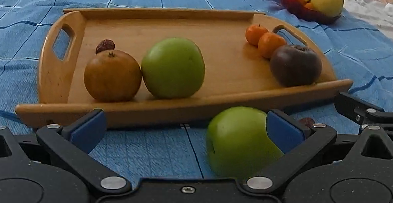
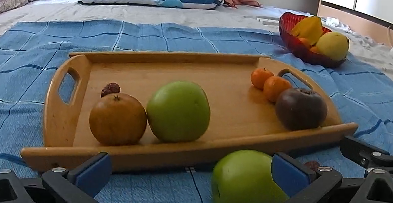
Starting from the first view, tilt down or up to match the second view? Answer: up
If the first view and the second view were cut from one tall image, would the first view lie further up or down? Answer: down
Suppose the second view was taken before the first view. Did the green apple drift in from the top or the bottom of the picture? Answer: the bottom
